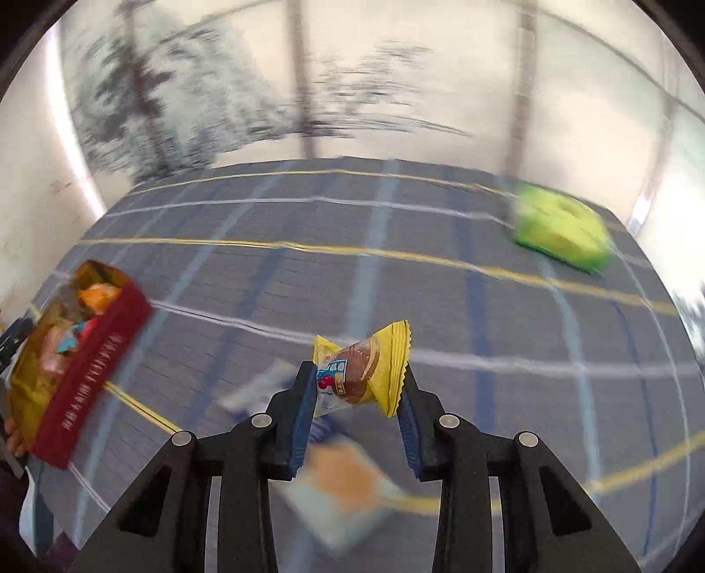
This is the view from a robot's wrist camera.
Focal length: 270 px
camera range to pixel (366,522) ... 11.2 cm.
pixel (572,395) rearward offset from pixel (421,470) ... 9.7 cm.
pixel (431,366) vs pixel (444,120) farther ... Pixel (444,120).
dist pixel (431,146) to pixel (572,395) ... 56.6 cm.
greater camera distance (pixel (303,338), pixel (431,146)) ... Pixel (431,146).
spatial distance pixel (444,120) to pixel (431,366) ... 54.5 cm.
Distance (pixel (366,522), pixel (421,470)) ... 9.2 cm.
